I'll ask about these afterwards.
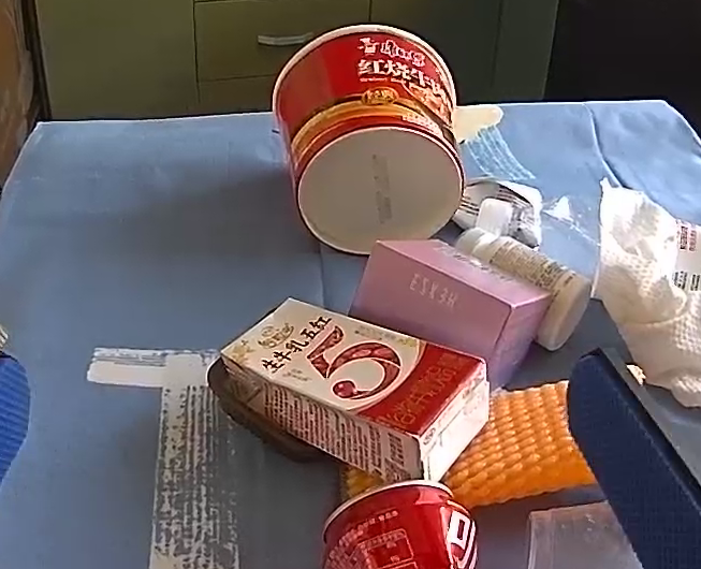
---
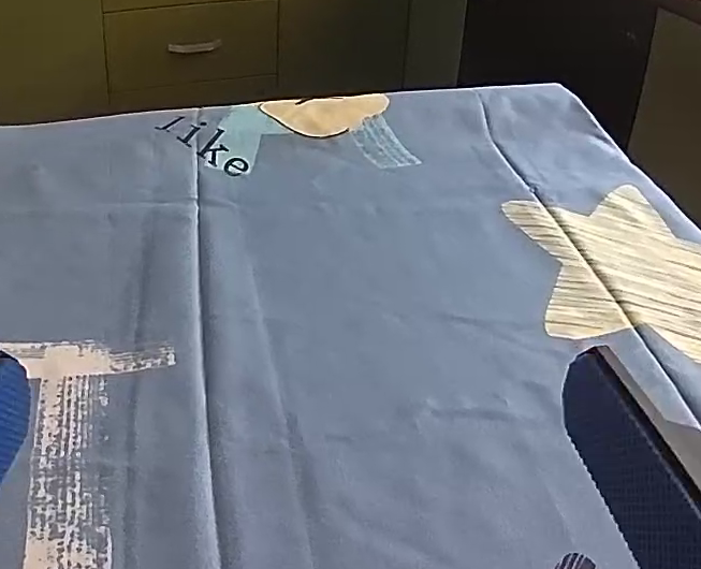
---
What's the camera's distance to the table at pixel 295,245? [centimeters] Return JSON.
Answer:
{"answer_cm": 44.6}
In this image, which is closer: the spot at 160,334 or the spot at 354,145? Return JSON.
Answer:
{"answer": "spot at 160,334"}
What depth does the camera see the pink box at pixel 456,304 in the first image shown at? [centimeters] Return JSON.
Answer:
{"answer_cm": 30.5}
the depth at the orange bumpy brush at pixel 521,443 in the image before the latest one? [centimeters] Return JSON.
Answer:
{"answer_cm": 28.0}
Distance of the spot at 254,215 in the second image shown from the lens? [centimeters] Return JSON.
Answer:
{"answer_cm": 47.1}
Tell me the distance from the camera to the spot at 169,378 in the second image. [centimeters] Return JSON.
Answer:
{"answer_cm": 34.3}
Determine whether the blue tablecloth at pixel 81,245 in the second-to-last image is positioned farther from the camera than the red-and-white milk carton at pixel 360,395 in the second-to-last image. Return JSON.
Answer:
{"answer": true}
